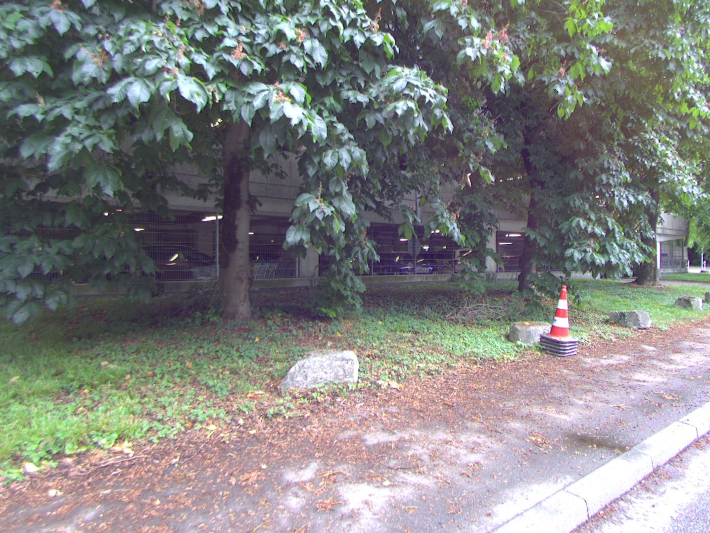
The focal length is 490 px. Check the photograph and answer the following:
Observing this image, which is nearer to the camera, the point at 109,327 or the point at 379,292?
the point at 109,327

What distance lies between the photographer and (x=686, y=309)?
11584 mm

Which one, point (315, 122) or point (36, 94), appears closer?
point (315, 122)

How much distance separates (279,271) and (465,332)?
20.8 ft

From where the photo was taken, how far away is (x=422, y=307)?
1026 centimetres

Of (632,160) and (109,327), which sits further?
(632,160)

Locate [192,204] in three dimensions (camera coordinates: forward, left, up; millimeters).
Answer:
(11308, 3691, 1358)

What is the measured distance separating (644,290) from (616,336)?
8.90 metres

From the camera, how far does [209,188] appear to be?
8608 millimetres

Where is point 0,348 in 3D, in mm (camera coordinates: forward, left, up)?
(5151, 3610, -806)

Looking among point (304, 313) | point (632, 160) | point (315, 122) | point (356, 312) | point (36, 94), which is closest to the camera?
point (315, 122)

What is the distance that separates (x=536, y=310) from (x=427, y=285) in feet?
16.3

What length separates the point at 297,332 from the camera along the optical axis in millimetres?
6740

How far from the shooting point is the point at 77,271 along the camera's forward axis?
505 centimetres

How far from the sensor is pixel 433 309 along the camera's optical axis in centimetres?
974

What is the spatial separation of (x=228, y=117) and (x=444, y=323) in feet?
19.4

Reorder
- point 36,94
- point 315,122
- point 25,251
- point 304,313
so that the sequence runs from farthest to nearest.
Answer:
point 304,313
point 25,251
point 36,94
point 315,122

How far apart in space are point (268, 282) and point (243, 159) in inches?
223

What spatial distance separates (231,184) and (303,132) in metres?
4.09

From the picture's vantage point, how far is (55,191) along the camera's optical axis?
960 cm

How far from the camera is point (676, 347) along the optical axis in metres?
7.53

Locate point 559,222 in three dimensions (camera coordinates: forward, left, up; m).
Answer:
(8.80, -3.73, 0.77)

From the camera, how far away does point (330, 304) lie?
784 centimetres
